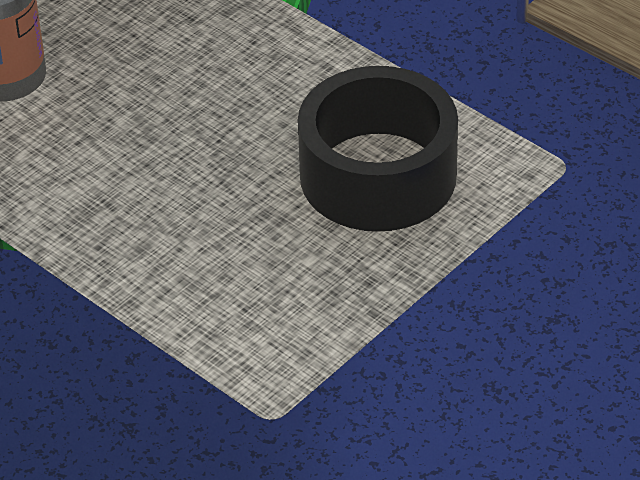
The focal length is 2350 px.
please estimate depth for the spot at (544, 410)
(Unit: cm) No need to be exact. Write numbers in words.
two hundred fifty-five centimetres

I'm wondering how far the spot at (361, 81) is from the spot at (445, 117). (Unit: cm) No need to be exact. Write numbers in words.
six centimetres

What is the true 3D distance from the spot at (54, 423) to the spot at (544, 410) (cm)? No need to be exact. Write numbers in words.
fifty-three centimetres

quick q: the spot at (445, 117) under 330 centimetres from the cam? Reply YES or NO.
YES

